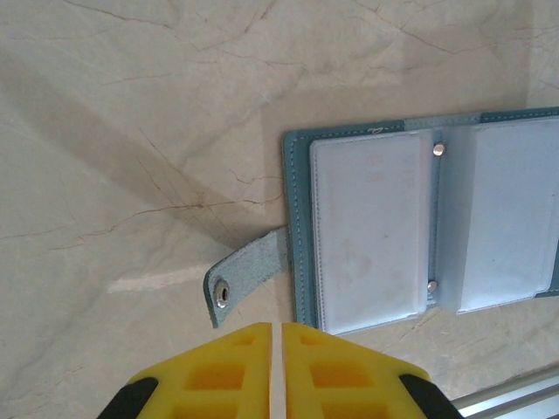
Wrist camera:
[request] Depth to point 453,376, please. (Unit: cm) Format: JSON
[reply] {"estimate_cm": 21.3}
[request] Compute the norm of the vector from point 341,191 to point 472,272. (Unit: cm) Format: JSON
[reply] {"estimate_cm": 8.3}
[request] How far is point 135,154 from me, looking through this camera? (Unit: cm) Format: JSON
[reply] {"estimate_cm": 13.0}
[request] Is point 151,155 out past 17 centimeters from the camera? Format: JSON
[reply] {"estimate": false}
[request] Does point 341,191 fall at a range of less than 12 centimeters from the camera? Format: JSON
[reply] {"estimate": false}
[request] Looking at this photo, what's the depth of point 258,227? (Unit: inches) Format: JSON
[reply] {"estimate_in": 6.0}
